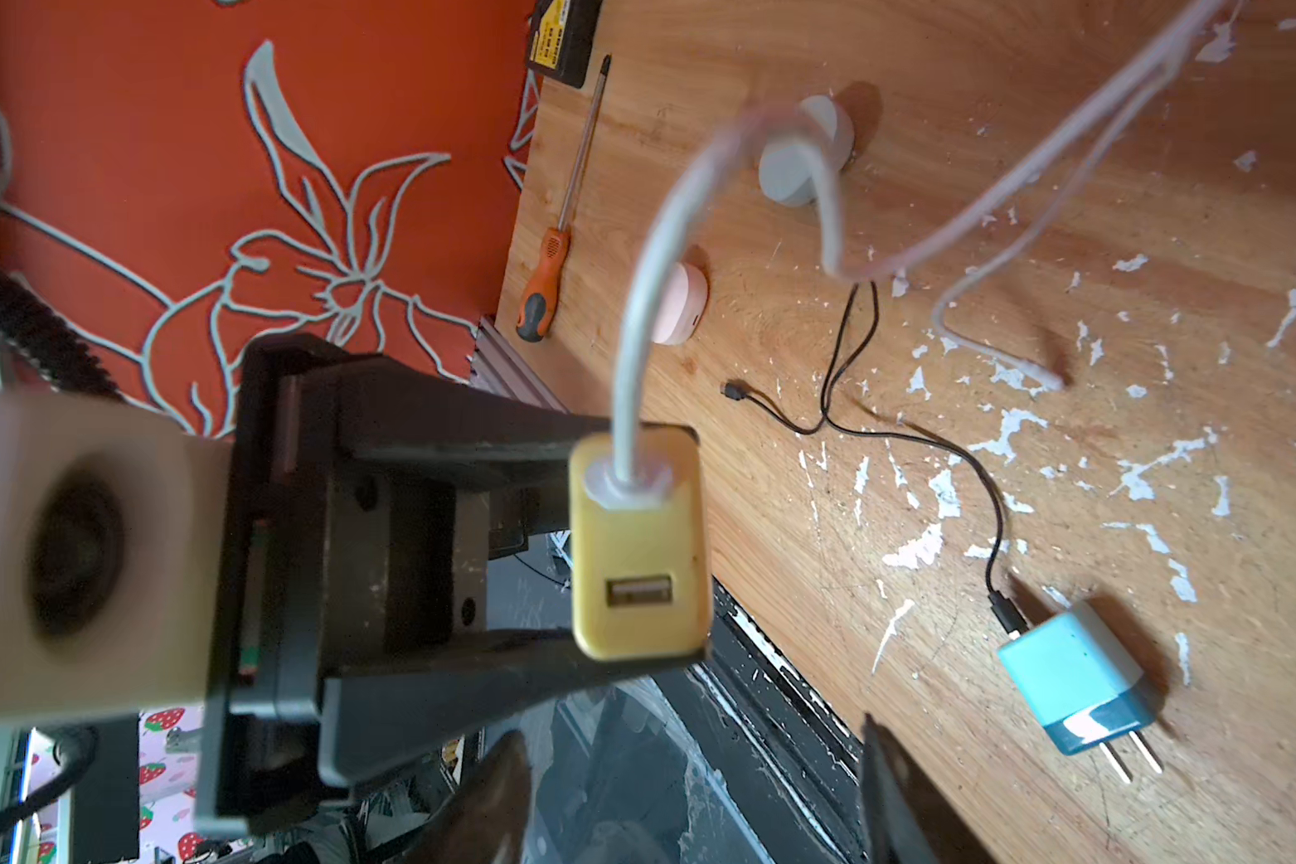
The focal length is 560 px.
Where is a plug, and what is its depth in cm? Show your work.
Position in the image: (1092, 697)
Endpoints: (1046, 732), (1141, 669)
Size in pixels = √((1141 - 1046)² + (732 - 669)²) = 114 px
True size ≈ 4.4 cm
Depth = focal length × true size / size in pixels = 560 × 4.4 / 114 = 21.6 cm
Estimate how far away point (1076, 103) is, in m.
0.248
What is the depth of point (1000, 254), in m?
0.271
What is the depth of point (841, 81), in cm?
33.3
